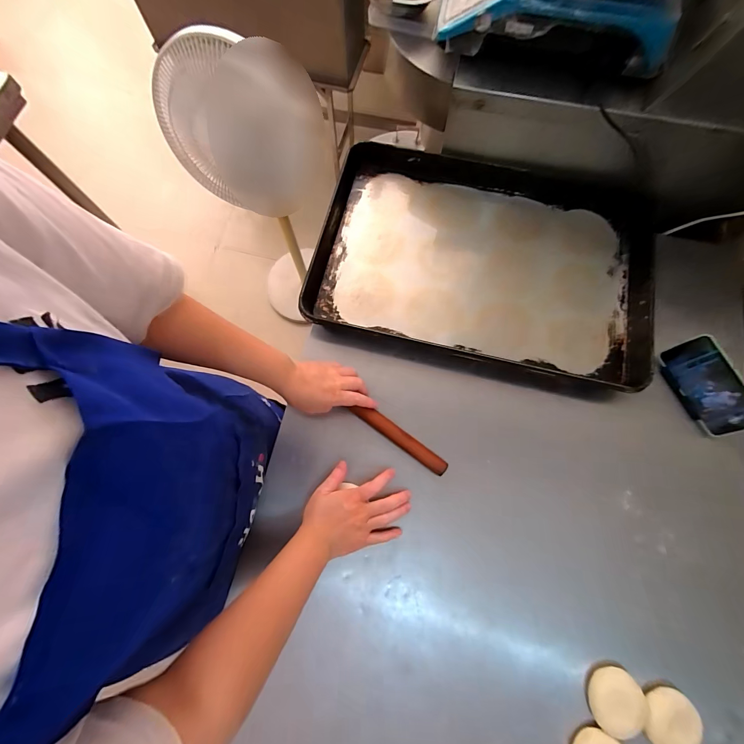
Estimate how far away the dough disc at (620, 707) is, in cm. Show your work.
Edge pixels: (617, 666), (617, 740)
True size ≈ 10.0 cm
Size in the image = 740 - 666 = 74 px
Focal length ≈ 340 px
Depth = focal length × true size / size in the image = 340 × 10.0 / 74 = 45.9 cm
